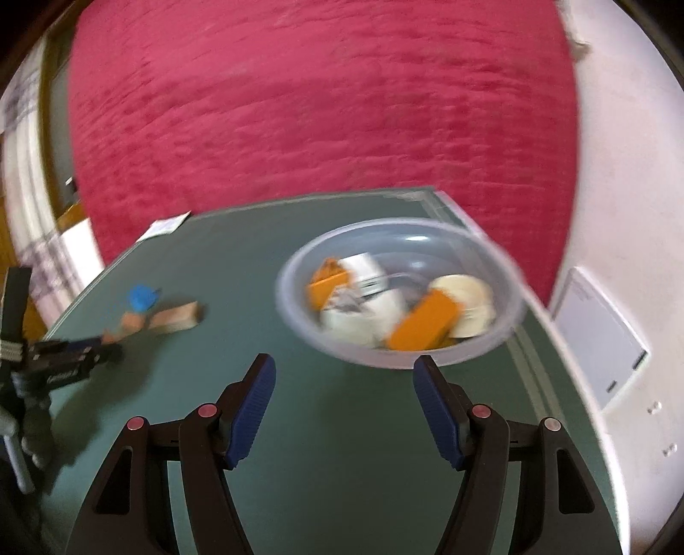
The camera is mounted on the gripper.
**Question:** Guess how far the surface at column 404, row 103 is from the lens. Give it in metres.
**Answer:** approximately 0.473 metres

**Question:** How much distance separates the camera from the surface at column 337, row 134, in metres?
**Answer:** approximately 0.526 metres

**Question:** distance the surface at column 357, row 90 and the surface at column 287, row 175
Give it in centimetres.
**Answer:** approximately 26.3 centimetres

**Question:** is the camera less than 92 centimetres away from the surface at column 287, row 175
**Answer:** yes

